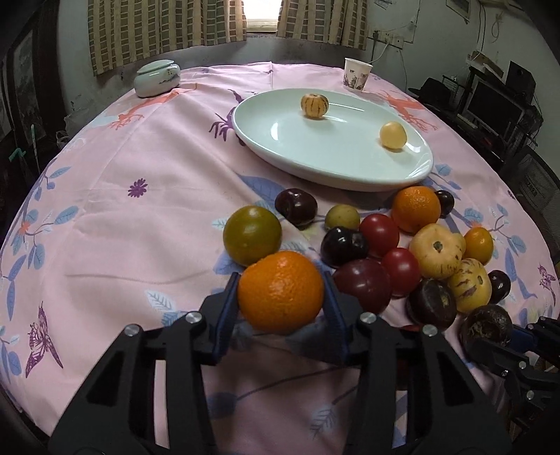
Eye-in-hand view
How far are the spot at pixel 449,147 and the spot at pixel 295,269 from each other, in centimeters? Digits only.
39.5
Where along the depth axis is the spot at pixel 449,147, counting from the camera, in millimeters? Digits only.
290
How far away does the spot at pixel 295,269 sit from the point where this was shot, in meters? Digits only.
0.101
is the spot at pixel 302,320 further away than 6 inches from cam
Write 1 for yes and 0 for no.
0
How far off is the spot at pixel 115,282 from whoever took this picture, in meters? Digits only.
0.116
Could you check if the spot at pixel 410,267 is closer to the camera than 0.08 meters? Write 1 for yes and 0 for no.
0
